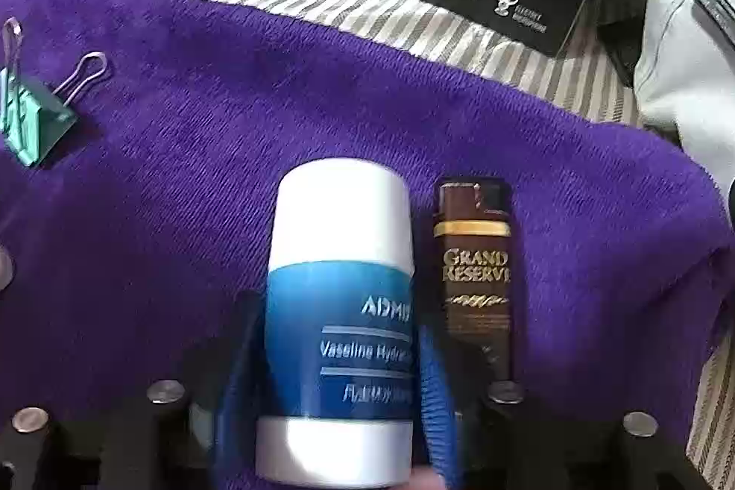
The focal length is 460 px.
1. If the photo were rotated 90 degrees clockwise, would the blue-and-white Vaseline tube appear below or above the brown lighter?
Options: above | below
above
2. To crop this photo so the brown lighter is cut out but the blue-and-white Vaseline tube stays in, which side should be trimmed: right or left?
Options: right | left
right
